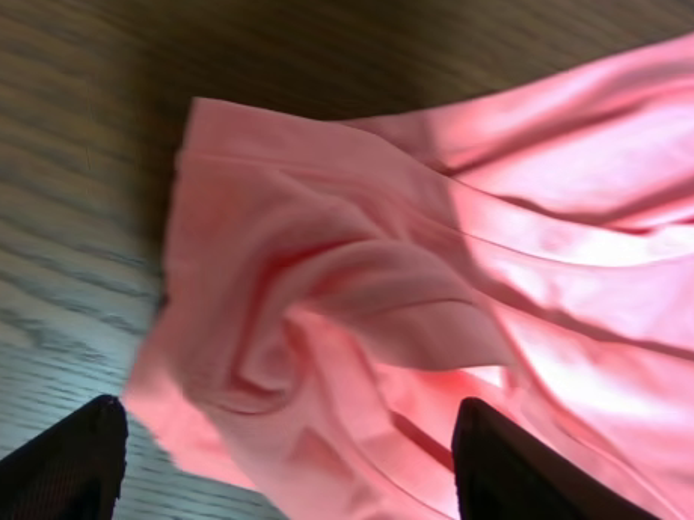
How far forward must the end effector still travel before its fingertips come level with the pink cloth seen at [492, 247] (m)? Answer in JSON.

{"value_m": 0.098}

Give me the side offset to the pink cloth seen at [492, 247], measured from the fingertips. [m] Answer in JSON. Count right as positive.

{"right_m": 0.081}

